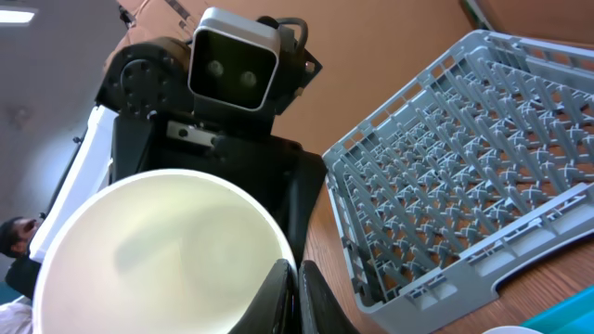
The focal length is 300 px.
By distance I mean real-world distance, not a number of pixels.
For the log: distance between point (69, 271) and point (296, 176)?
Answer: About 11.3 centimetres.
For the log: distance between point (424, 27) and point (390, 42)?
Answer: About 10.1 centimetres.
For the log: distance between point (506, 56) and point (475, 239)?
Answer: About 41.2 centimetres.
